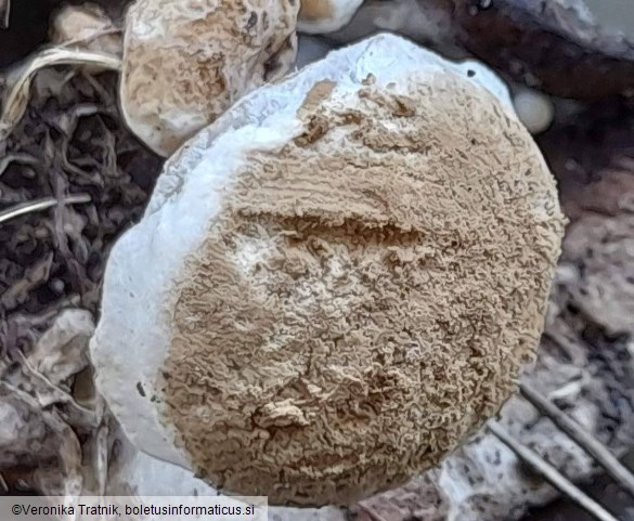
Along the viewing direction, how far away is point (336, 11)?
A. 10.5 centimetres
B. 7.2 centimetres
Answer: B
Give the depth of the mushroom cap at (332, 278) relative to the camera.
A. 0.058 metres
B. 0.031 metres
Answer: A
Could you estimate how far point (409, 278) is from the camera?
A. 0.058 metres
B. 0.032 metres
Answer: A
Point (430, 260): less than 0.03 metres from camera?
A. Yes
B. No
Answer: B
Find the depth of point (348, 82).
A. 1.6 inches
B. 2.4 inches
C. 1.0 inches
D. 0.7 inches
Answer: B
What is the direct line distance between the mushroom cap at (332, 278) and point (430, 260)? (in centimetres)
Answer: 0.4 centimetres
